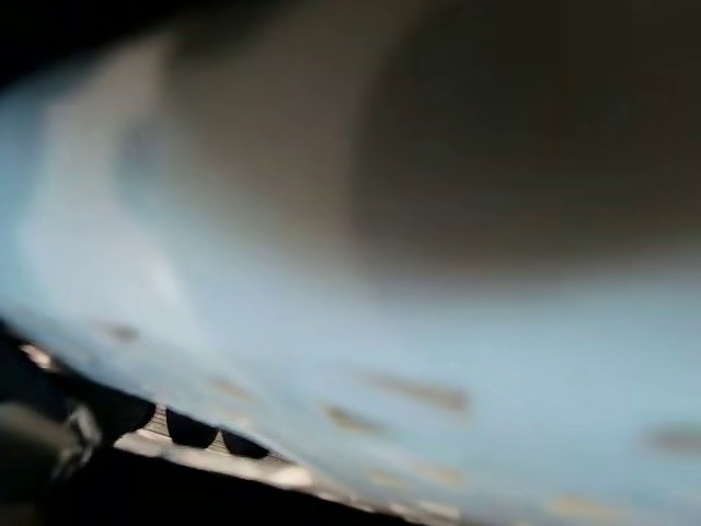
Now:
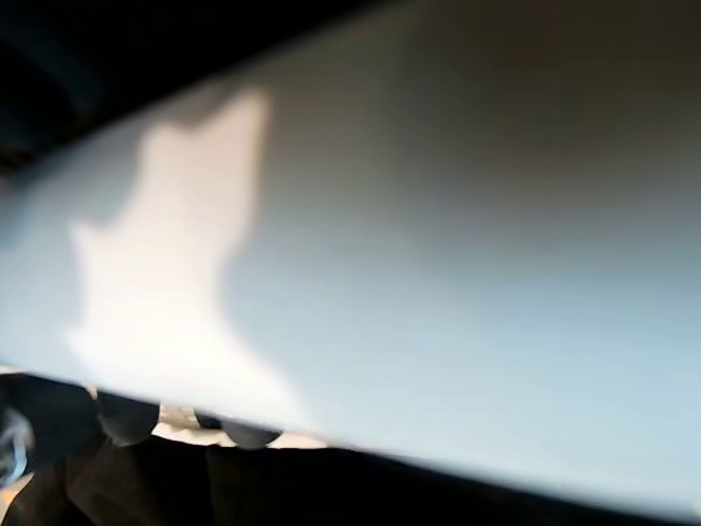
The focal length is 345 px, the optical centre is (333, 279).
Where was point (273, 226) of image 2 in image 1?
out of view
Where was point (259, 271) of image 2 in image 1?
out of view
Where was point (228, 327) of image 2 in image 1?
out of view
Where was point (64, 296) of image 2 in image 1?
out of view
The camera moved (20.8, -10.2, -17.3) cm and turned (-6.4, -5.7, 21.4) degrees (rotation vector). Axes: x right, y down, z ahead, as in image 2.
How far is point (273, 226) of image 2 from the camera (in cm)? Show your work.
In image 1: out of view, so can't triangulate
Depth by eye ~ 6.8 cm
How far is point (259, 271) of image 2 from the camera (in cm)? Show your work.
In image 1: out of view, so can't triangulate
Depth by eye ~ 7.0 cm
